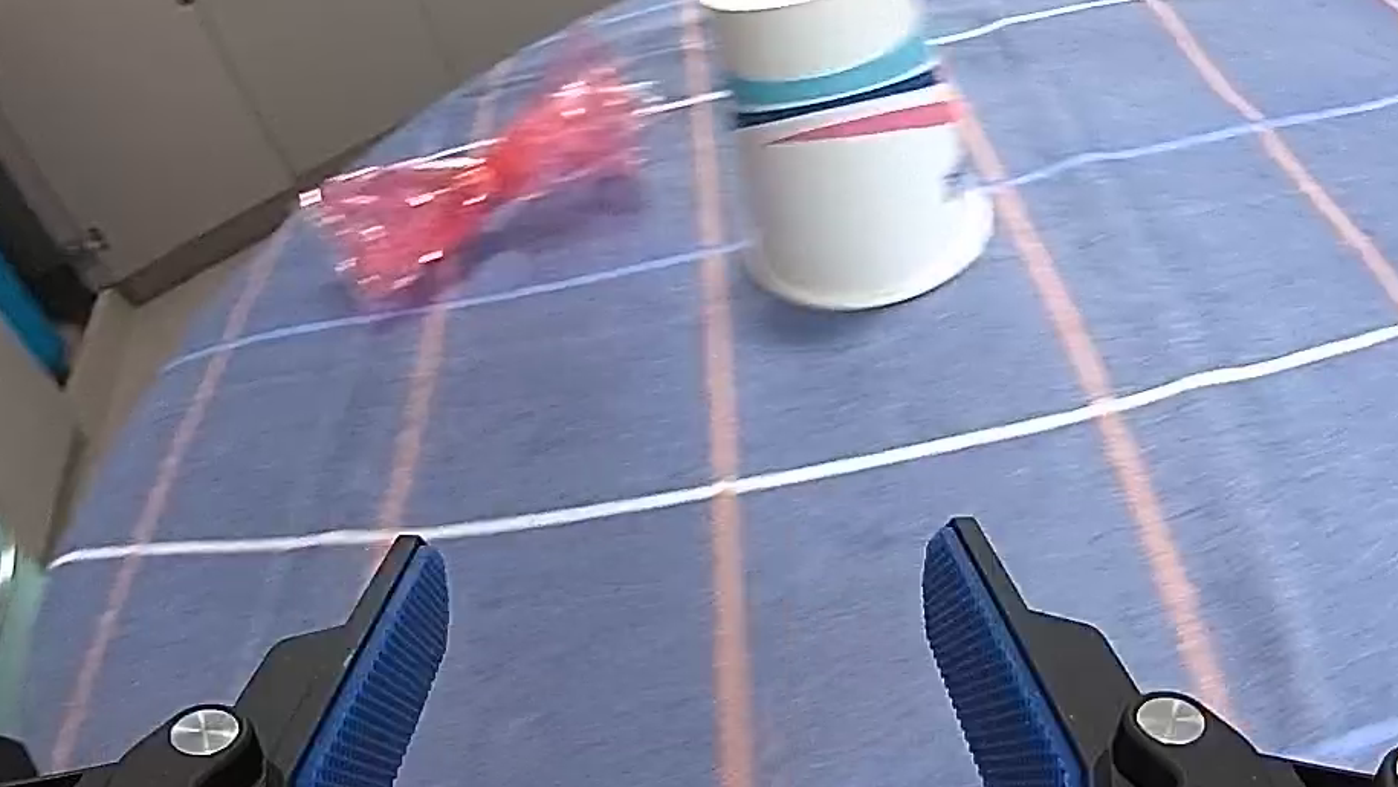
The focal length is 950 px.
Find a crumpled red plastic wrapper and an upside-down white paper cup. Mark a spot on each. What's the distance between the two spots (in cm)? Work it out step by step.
Crumpled red plastic wrapper: pixel (483, 191), depth ≈ 30.9 cm
Upside-down white paper cup: pixel (850, 123), depth ≈ 22.2 cm
Offset in the image plane ≈ 10.6 cm
Depth offset = 30.9 - 22.2 = 8.7 cm
Total distance = sqrt(offset in the image plane^2 + depth offset^2) = sqrt(10.6^2 + 8.7^2) = 13.7 cm
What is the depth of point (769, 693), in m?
0.17
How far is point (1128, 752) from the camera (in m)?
0.07
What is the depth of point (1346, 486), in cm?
16.0
